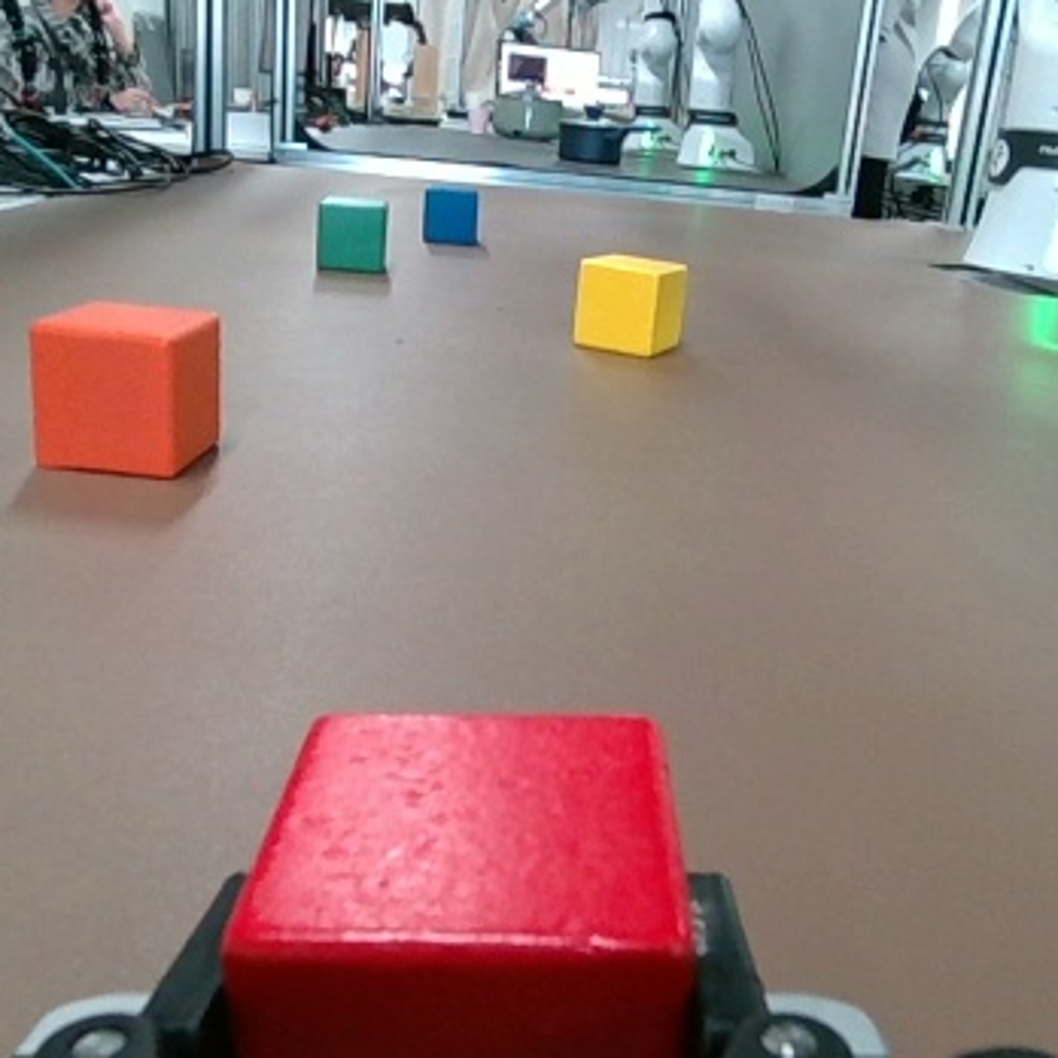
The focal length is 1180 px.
To fit around the yellow cube @ (x=630, y=296), the fingers should spread 2.4 inches.
Depth-wise, of the yellow cube @ (x=630, y=296) and the blue cube @ (x=448, y=205), the nearer is the yellow cube.
